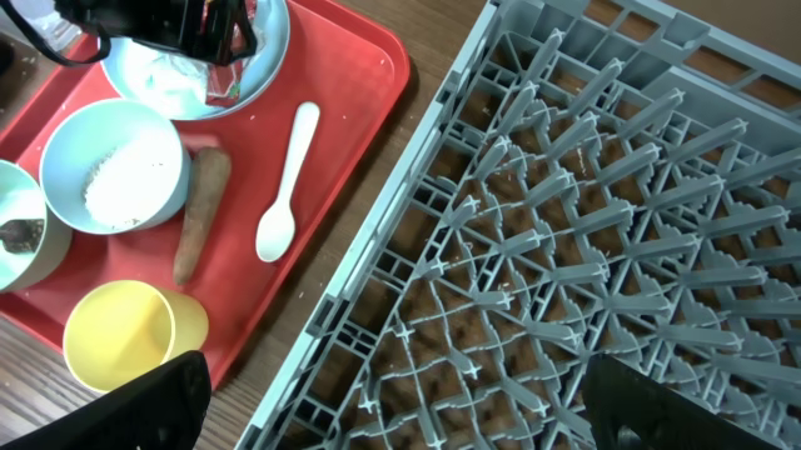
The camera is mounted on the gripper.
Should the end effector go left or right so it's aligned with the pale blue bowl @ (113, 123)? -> left
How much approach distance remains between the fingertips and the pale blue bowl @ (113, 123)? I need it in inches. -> ~11.5 inches
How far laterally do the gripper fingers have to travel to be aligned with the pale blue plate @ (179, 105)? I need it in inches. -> left: 8.3 inches
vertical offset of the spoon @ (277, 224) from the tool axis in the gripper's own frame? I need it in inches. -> down: 3.2 inches
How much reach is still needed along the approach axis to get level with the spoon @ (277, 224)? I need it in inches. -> ~10.4 inches
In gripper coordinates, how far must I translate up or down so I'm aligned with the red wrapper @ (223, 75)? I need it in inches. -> up: 1.7 inches
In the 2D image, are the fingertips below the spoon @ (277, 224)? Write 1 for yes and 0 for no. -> 1
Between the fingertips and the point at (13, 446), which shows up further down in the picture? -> the point at (13, 446)
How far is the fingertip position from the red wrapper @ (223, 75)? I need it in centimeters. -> ~34.8 centimeters
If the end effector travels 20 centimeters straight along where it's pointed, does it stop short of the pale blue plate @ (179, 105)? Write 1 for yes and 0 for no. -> 1
